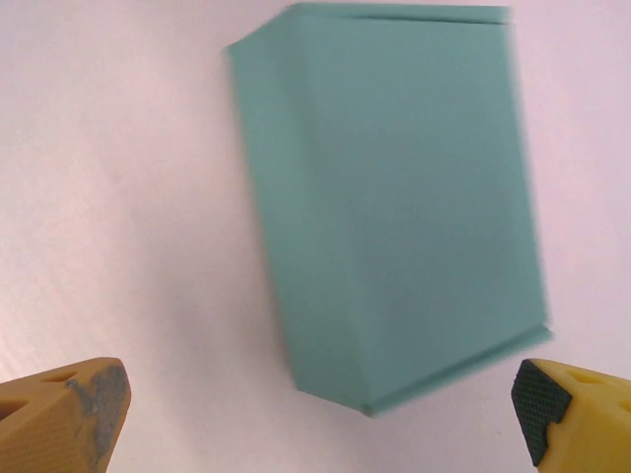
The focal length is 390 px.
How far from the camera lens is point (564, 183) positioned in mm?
247

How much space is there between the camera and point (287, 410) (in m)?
0.174

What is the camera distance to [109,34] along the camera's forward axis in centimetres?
14.8

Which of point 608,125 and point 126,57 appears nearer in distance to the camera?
point 126,57

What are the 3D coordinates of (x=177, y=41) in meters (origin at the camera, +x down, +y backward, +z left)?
(-0.080, -0.158, 0.058)

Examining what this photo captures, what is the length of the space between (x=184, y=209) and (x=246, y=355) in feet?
0.223

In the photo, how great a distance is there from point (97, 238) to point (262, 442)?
111 mm

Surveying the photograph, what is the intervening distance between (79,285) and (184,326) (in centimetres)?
4.2

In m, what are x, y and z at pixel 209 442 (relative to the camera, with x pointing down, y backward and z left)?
(0.087, -0.161, 0.046)

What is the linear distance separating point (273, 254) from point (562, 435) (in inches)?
4.72

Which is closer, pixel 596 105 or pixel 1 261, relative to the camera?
pixel 1 261

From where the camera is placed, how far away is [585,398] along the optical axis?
0.071 meters

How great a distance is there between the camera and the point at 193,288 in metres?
0.159

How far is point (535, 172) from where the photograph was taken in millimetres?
237

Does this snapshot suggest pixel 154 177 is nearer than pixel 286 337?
Yes

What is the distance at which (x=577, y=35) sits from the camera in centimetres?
25.3

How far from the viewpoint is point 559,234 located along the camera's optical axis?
0.803ft
